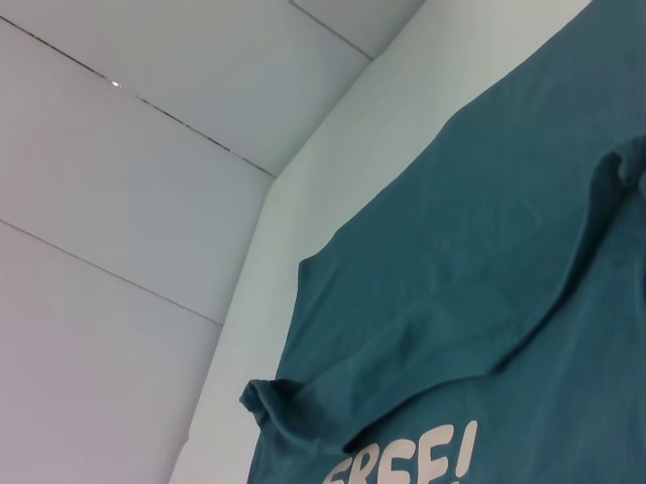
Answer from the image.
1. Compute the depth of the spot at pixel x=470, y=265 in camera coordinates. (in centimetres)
46.8 centimetres
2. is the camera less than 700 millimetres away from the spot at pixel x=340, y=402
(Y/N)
Y
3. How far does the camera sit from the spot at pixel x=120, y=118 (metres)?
1.172 metres
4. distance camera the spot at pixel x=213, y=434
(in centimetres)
84.2 centimetres
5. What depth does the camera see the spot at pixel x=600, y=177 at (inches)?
14.1 inches
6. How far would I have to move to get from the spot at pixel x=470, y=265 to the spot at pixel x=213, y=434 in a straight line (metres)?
0.520 metres
